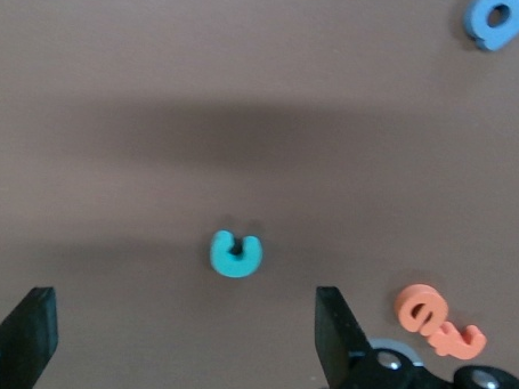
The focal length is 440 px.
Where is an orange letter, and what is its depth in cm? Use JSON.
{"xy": [422, 309], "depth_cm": 23.3}
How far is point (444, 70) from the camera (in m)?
0.21
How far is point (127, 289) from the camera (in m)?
0.23
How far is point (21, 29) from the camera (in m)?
0.20
